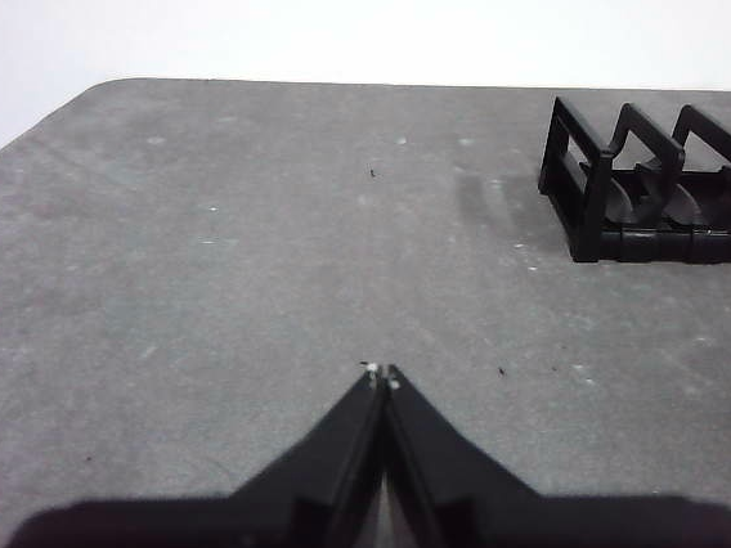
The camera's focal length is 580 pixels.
So how much further back is the point at (1, 488) than the point at (331, 466), then? -> 0.161 metres.
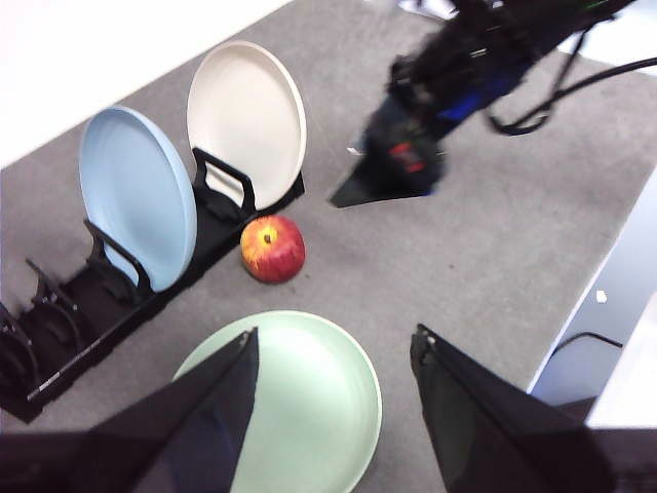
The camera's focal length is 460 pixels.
So how much further back is the point at (609, 58) than the point at (531, 258), then? -> 0.232 metres.
